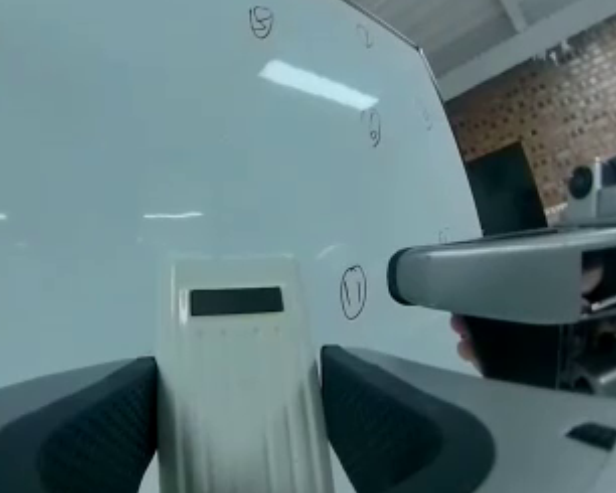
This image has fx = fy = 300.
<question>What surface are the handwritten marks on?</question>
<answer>A large whiteboard</answer>
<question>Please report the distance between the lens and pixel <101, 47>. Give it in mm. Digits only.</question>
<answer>165</answer>
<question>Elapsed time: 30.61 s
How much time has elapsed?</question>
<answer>30.61 s</answer>
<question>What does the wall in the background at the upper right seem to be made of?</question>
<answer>The wall seems to be made of brick.</answer>
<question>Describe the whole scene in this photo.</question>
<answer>A gripper with dark pads holds a pale, ribbed object with a dark rectangle on it in front of a large whiteboard marked with handwritten numbers, some of them circled. Another grey device reaches in from the right with a person's fingers visible beneath it, and a brick wall and part of the ceiling show at the upper right.</answer>
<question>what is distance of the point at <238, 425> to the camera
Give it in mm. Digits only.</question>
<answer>81</answer>
